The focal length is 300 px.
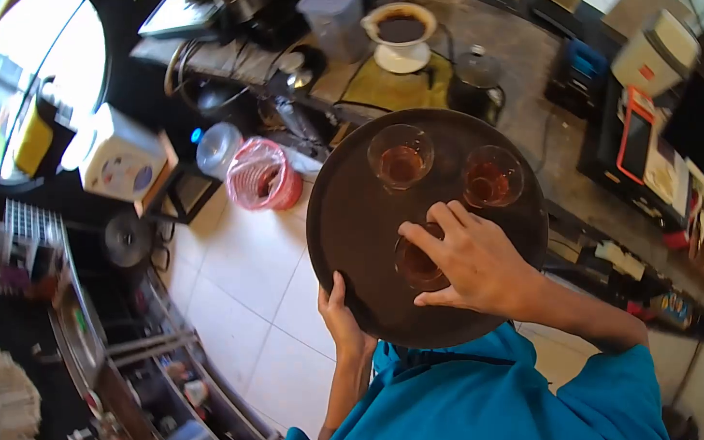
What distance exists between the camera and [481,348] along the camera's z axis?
0.444 meters

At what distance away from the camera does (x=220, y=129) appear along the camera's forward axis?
1360mm

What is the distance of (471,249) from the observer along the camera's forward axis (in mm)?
262

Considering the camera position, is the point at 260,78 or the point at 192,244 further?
the point at 192,244

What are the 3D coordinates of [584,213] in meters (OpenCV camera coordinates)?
(0.505, -0.019, 0.502)

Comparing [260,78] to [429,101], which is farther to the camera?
[260,78]

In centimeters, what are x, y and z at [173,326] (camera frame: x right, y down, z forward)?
(-121.6, 67.5, 161.8)

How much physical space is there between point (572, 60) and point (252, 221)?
1.711 meters

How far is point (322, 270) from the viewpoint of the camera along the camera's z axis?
1.345 ft

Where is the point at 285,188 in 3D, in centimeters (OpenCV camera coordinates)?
(-31.2, -14.6, 134.9)

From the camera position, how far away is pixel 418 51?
19.85 inches

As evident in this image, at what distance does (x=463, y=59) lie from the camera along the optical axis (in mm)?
458

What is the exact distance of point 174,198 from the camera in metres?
1.766

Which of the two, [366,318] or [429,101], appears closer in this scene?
[366,318]

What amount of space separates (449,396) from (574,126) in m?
0.634

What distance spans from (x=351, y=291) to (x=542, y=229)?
0.955 feet

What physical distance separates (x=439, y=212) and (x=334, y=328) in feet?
0.665

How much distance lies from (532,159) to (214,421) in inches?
77.26

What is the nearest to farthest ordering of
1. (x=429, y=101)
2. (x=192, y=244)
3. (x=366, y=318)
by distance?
(x=366, y=318) → (x=429, y=101) → (x=192, y=244)

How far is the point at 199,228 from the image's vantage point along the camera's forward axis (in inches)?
69.60

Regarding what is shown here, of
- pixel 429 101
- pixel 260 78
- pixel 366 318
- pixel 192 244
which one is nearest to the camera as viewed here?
pixel 366 318

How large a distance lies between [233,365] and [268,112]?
5.062 ft

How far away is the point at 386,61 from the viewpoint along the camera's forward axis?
0.528 m
